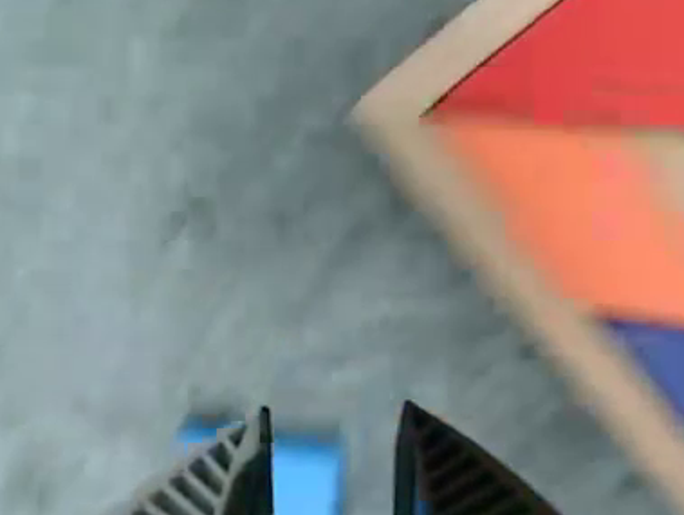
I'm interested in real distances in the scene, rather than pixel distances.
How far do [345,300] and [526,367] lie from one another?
0.129 feet

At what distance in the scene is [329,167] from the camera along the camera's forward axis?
16.4 centimetres

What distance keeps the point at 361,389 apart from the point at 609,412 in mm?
50

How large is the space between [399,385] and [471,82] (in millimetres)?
62

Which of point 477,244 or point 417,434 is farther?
point 477,244

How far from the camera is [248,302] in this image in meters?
0.170

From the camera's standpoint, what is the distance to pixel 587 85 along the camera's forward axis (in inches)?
6.08

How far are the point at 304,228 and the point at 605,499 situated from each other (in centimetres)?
8.4

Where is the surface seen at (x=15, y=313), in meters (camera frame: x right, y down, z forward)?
(-0.070, 0.012, 0.176)

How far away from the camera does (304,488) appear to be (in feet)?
0.550

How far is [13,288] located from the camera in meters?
0.176

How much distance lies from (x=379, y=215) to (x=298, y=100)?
28mm

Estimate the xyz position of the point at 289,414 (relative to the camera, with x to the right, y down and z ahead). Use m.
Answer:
(-0.011, 0.033, 0.171)

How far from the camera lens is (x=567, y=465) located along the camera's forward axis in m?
0.165

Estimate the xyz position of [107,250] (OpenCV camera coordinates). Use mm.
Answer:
(-49, -1, 173)

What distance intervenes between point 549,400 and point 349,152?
2.54 inches

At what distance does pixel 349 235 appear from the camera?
0.165m

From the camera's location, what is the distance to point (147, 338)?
173 mm

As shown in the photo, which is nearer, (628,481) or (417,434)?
(417,434)

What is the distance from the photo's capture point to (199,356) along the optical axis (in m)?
0.172
